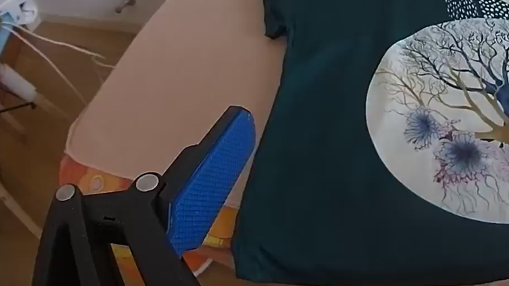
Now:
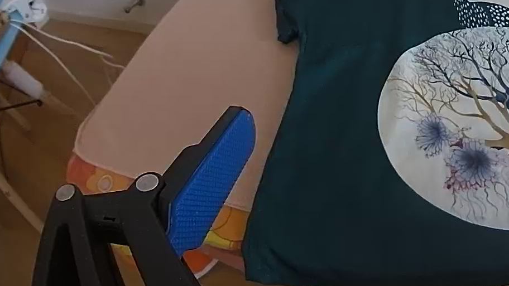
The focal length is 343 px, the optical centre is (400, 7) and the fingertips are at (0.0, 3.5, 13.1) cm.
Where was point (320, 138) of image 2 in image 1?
[308, 134]
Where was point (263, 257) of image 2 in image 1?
[253, 255]
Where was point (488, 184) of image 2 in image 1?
[478, 177]
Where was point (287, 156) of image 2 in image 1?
[275, 152]
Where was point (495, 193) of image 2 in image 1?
[486, 186]
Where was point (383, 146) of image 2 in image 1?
[371, 141]
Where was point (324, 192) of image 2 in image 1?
[313, 188]
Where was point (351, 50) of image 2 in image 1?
[339, 44]
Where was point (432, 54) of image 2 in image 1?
[420, 47]
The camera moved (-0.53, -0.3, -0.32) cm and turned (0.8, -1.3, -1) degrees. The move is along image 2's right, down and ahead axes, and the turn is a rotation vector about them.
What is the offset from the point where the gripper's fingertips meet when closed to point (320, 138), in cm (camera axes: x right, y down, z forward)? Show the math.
In image 1: (308, 134)
Lens distortion: too large to triangulate
Estimated depth ≈ 28.9 cm
Right of the camera ≈ -7.3 cm
Down from the camera ≈ 11.8 cm
Offset = (right, down, depth) - fingertips = (-7.3, 11.8, 28.9) - (0.0, 3.5, 13.1) = (-7.3, 8.3, 15.8) cm
Would closing now pinch that exact spot? no
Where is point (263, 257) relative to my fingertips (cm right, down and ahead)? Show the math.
In image 1: (253, 255)
Lens distortion: too large to triangulate
Estimated depth ≈ 19.3 cm
Right of the camera ≈ -10.4 cm
Down from the camera ≈ 18.9 cm
Offset = (right, down, depth) - fingertips = (-10.4, 18.9, 19.3) - (0.0, 3.5, 13.1) = (-10.4, 15.4, 6.2) cm
Would closing now pinch that exact spot? no
